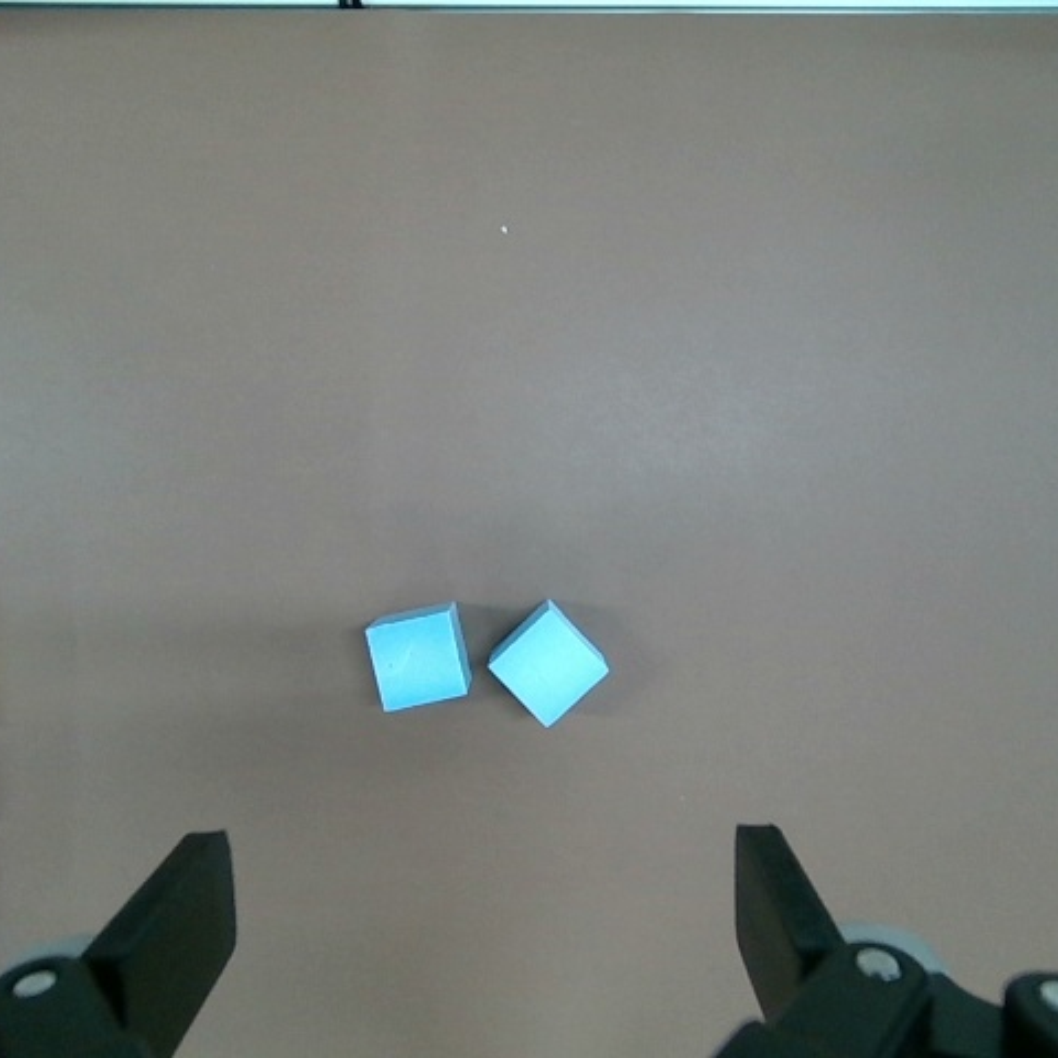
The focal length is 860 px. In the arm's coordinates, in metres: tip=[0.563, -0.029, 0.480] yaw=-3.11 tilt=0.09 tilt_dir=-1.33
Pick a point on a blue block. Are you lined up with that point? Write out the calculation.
Blue block: at (547, 662)
Where the gripper would land: (534, 595)
Error right in the image ≈ 0.010 m
Error up in the image ≈ -0.043 m
Image right, in the arm's axes = (cos(yaw), sin(yaw)) = (cos(-3.11), sin(-3.11)) = (-1.000, -0.032)
Image up, in the arm's axes = (-sin(yaw), cos(yaw)) = (0.032, -1.000)
Move = error right · image right + error up · image up = 0.010 · (-1.000, -0.032) + (-0.043) · (0.032, -1.000) = (-0.011, 0.043) m
New position = tip + move = (0.563, -0.029) + (-0.011, 0.043) = (0.552, 0.014) m
Length of the move = √((-0.011)² + 0.043²) = 0.044 m
Lined up (within 0.02 m)? 0.044 ≥ 0.02, so no
